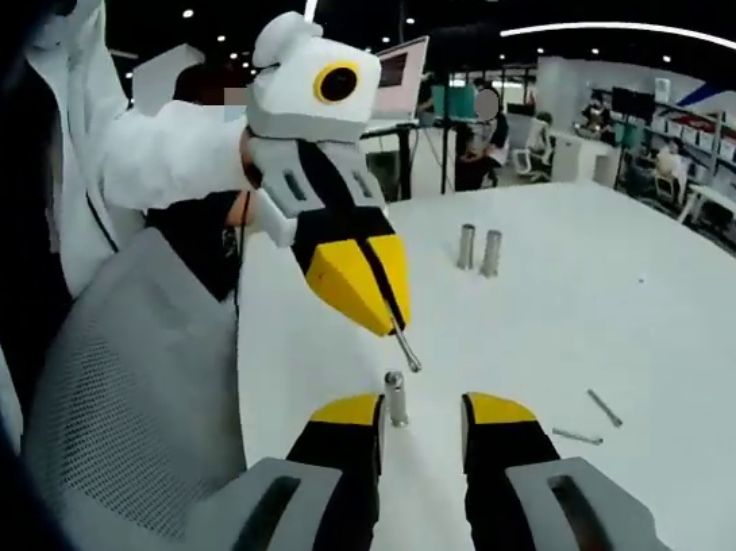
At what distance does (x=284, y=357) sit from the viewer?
0.29m

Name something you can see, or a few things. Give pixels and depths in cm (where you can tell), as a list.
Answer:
- grey mesh chair (135, 399)
- held cotter pin (404, 347)
- metal pin (393, 399): 19.2 cm

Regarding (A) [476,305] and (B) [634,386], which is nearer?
(B) [634,386]

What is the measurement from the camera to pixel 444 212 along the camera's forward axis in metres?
0.58

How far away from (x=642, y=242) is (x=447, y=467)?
2.057 ft

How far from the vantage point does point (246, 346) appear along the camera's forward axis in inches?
12.25

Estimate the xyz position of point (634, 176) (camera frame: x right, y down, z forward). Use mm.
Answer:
(3534, -1354, 2437)

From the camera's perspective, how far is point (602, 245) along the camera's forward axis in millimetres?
417

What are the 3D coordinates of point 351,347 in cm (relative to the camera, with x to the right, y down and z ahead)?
(-1.8, 7.7, 29.9)

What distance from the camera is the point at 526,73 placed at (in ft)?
13.27

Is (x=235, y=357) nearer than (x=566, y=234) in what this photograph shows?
Yes

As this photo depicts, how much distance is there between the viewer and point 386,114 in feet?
2.45

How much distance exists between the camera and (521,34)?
3.46 meters

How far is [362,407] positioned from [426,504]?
0.14 meters

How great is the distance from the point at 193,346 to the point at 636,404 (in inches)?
18.25

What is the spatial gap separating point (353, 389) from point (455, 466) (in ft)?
0.38

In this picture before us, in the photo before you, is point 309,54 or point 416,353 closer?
point 309,54

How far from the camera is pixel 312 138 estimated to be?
6.37 inches
